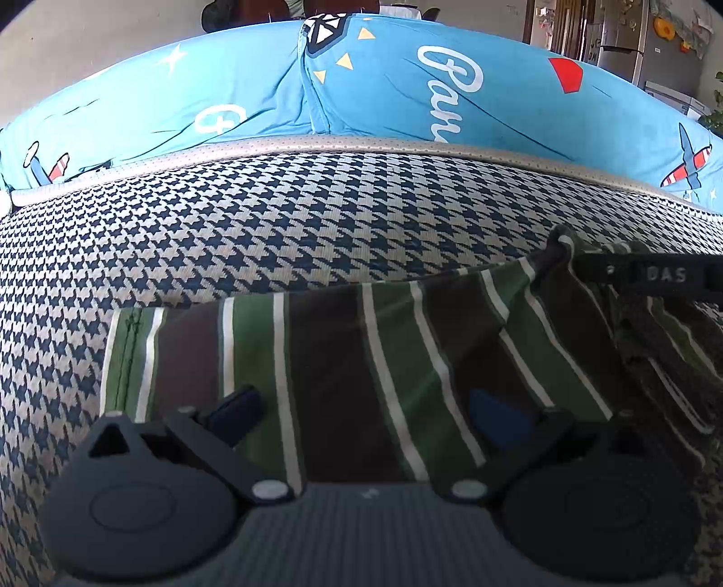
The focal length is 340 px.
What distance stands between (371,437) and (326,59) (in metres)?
0.416

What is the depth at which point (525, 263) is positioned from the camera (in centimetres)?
20.6

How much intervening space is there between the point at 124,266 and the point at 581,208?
453 millimetres

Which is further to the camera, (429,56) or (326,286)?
(429,56)

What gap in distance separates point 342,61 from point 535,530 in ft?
1.493

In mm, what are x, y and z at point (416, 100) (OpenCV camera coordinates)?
(60, -265, 359)

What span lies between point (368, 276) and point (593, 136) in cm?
43.4

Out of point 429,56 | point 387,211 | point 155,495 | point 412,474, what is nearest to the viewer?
point 155,495

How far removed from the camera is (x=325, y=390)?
160 millimetres

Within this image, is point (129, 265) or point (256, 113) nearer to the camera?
point (129, 265)

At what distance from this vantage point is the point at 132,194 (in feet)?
1.021

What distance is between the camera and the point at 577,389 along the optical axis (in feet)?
0.512

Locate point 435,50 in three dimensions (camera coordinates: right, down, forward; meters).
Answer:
(0.085, -0.329, 0.325)

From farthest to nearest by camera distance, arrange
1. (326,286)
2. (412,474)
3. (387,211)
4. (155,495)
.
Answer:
(387,211) > (326,286) > (412,474) > (155,495)

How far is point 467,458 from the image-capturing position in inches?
5.32

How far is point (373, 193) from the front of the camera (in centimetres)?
29.2

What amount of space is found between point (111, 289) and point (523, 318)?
298mm

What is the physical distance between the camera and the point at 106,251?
0.794 feet

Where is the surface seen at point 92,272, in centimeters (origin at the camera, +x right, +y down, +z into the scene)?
(-24.6, -3.5, 22.4)

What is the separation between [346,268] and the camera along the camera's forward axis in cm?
22.7

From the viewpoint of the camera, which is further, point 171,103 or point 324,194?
point 171,103

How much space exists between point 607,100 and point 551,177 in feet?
0.659

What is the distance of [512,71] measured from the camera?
0.333 metres
